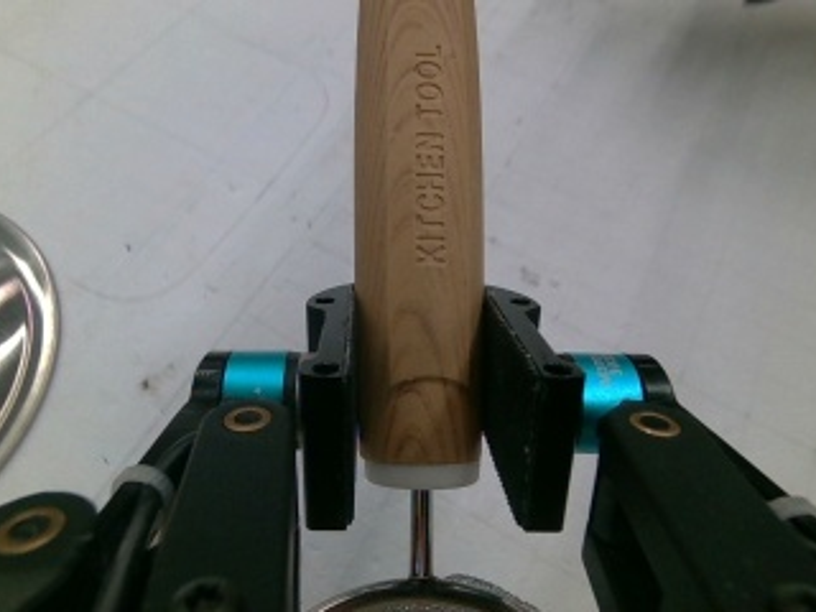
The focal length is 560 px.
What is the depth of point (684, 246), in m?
0.23
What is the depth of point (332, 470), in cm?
7.7
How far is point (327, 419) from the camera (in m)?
0.08
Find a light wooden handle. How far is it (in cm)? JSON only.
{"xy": [419, 274], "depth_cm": 9.3}
